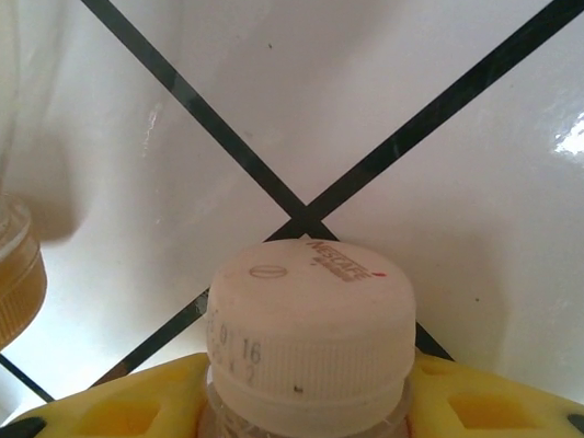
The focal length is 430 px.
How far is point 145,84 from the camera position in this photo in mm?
79

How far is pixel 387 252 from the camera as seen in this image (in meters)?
0.081

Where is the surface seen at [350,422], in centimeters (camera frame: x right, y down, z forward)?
(0.8, 2.9, 6.3)

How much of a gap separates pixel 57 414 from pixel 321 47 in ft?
0.228

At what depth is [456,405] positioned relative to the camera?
0.069 metres

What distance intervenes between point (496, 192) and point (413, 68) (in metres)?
0.025

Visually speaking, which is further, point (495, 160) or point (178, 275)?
point (178, 275)

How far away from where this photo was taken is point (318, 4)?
0.218ft

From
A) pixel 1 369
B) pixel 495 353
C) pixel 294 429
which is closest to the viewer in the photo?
pixel 294 429

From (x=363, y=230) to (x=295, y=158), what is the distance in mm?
18

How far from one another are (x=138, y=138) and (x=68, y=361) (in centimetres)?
7.1

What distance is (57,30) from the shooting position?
3.08 inches

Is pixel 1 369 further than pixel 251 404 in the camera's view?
Yes

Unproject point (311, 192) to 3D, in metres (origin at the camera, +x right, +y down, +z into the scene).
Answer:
(0.004, -0.005, 0.080)

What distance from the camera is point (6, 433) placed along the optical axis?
60 millimetres

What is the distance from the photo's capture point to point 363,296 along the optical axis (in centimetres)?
6.4

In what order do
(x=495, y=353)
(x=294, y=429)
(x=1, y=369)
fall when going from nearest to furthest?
1. (x=294, y=429)
2. (x=495, y=353)
3. (x=1, y=369)

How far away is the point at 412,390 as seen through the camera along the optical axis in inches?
2.82

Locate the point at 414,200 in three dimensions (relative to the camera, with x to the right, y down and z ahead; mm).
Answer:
(22, -3, 76)

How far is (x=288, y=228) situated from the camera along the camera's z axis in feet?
0.275

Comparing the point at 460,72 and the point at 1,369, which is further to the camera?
the point at 1,369

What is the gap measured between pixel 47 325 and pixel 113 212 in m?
0.044
